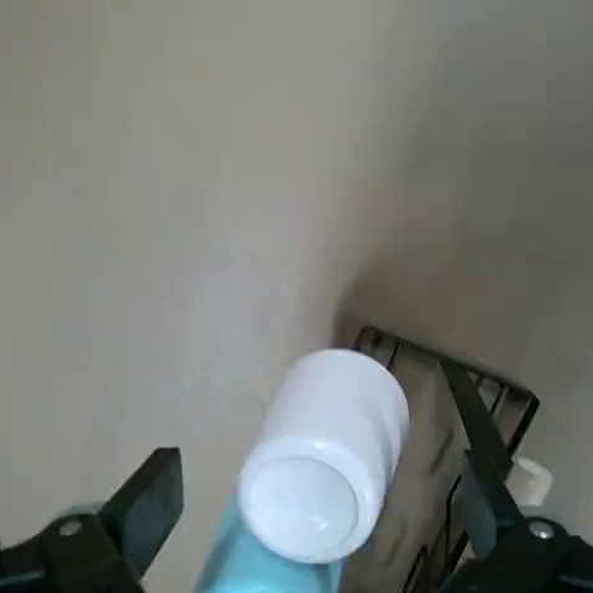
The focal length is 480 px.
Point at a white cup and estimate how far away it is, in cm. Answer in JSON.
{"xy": [321, 462], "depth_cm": 17.0}
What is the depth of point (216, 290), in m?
0.34
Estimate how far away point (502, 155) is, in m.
0.32
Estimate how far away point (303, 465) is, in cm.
17.2
